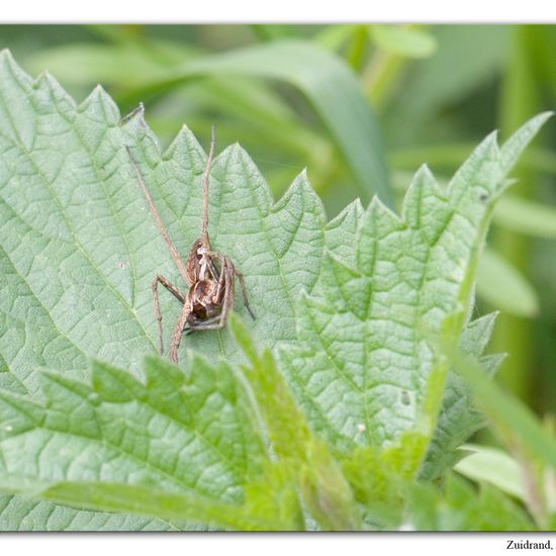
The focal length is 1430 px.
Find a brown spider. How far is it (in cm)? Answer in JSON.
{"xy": [195, 275], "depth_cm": 22.2}
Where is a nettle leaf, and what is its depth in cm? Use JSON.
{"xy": [398, 308], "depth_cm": 19.6}
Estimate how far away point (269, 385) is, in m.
0.17
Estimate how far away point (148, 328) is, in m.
0.22
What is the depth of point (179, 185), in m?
0.23
